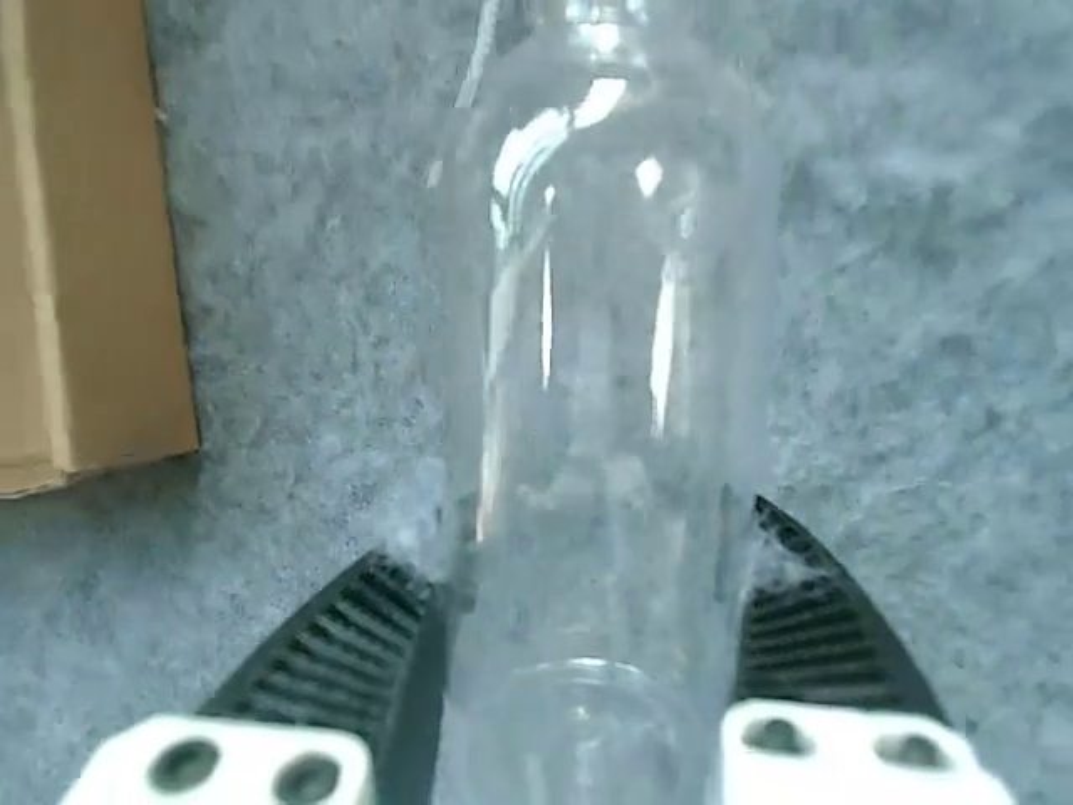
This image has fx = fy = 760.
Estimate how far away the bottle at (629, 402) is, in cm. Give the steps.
Actual size ≈ 7.0 cm
Opposite edges: (445, 402), (765, 402)
Apparent size = 765 - 445 = 320 px
Distance from the camera = focal length * actual size / apparent size = 760 * 7.0 / 320 = 16.6 cm
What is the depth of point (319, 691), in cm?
8.4
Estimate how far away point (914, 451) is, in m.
0.150
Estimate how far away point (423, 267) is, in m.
0.177
